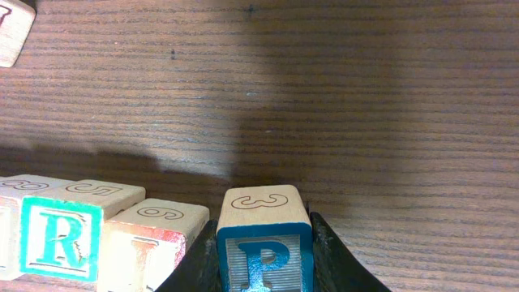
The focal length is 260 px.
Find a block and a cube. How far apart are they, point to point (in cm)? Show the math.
Block: pixel (263, 230), depth ~ 7.9 cm
Cube: pixel (66, 213), depth ~ 8.9 cm
Difference in the image plane ~ 6.7 cm
Depth difference = 8.9 - 7.9 = 1.0 cm
Total distance = sqrt(difference in the image plane**2 + depth difference**2) = sqrt(6.7**2 + 1.0**2) = 6.8 cm
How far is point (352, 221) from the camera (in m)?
0.11
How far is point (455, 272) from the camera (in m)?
0.11
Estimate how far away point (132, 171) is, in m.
0.12
